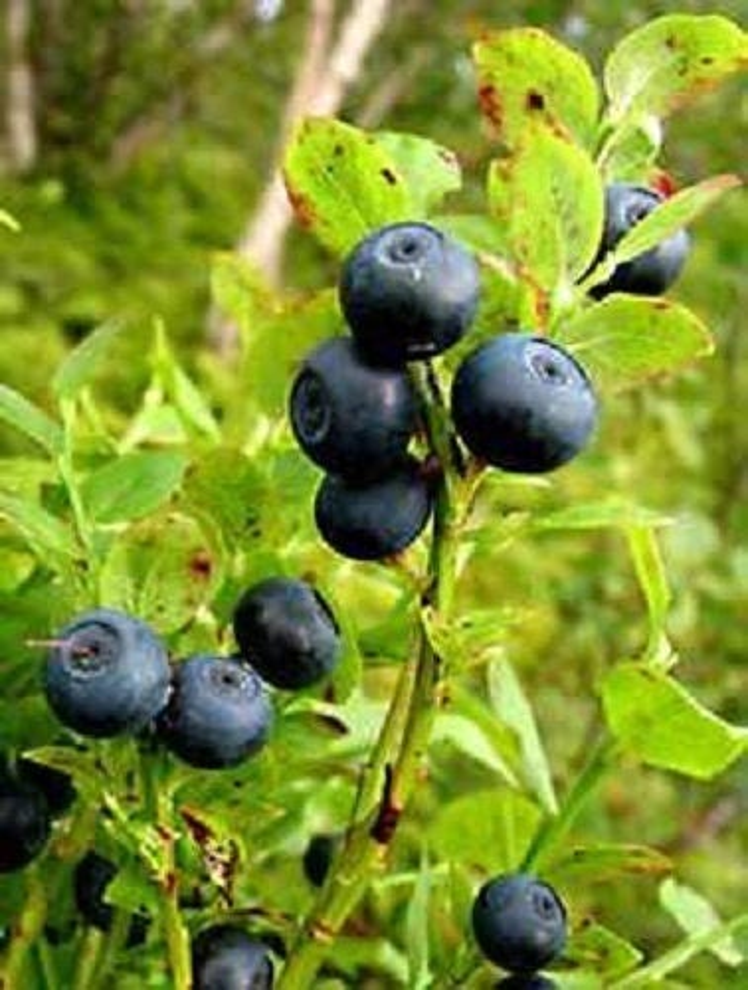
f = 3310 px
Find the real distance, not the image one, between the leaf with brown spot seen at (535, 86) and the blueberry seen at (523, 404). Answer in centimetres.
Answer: 3 cm
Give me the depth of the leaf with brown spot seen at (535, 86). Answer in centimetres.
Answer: 21 cm
